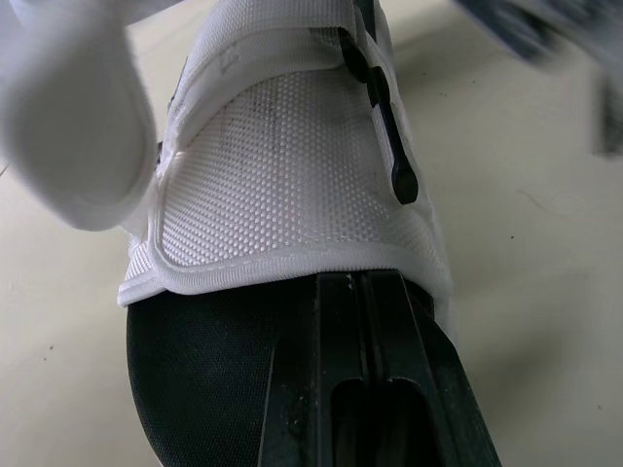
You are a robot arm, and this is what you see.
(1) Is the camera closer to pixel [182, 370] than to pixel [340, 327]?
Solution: Nope.
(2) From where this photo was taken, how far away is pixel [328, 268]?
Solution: Approx. 7.7 centimetres.
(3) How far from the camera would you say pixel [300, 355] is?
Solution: Approx. 6.2 centimetres.
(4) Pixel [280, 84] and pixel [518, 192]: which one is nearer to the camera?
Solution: Pixel [280, 84].
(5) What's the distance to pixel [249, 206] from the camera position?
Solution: Approx. 9.0 centimetres.
